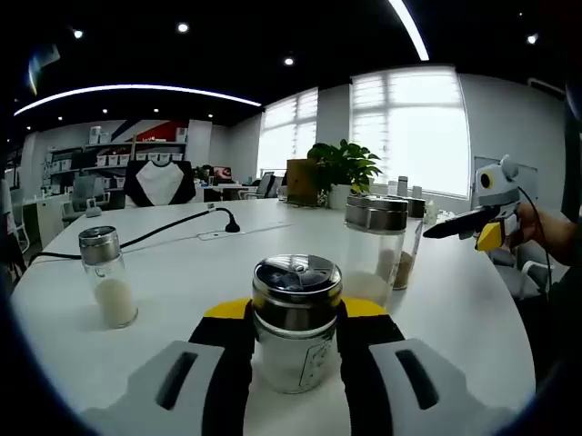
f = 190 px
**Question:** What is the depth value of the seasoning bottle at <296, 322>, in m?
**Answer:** 0.076m

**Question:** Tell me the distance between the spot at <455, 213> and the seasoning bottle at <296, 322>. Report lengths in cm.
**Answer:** 236.3cm

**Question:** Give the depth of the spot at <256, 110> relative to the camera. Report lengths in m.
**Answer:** 4.037m

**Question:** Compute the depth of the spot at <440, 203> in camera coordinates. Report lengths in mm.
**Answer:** 1751mm

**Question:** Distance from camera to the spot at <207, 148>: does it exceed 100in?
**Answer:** Yep

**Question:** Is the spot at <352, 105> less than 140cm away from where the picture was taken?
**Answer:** Nope

